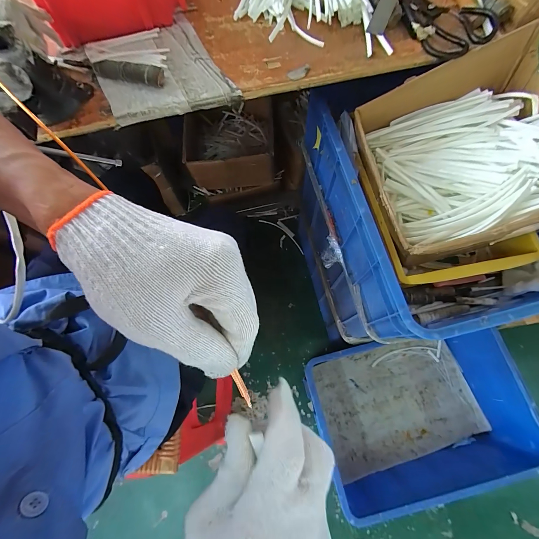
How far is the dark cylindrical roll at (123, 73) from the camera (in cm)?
44.3
